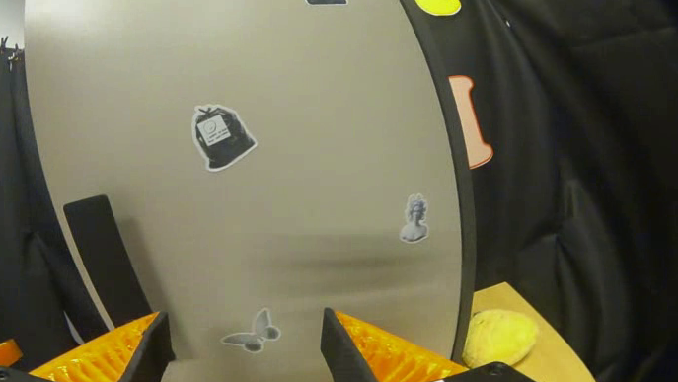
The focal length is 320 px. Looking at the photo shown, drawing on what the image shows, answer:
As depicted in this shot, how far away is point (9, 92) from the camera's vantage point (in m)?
0.499

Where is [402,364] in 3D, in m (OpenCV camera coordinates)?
(0.030, 0.073, 0.103)

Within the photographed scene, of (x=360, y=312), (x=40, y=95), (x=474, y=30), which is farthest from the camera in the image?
(x=474, y=30)

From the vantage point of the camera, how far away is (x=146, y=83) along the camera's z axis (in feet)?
0.662

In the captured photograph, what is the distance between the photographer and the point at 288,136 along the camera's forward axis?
0.793 feet

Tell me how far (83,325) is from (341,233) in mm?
896

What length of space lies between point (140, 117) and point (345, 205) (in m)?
0.188

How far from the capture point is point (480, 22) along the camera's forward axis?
0.841 metres

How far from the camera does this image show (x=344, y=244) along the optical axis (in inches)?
10.66

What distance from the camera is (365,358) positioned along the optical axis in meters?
0.108

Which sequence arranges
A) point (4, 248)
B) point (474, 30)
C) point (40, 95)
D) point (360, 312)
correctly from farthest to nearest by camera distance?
point (474, 30)
point (4, 248)
point (360, 312)
point (40, 95)

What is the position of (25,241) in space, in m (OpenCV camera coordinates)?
(-0.852, 0.176, 0.539)

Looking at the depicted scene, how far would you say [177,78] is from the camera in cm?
20.9

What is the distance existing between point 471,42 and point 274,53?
2.903ft

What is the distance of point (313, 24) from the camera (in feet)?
0.772

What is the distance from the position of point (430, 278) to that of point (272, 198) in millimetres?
192

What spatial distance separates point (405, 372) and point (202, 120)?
8.91 inches

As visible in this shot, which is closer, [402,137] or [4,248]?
[402,137]

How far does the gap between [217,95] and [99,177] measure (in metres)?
0.125

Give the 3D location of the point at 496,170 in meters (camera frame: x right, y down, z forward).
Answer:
(0.505, -0.067, 0.903)

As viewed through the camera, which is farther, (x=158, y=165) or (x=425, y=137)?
(x=425, y=137)

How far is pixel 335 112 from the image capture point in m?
0.249

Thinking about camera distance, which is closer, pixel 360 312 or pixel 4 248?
pixel 360 312
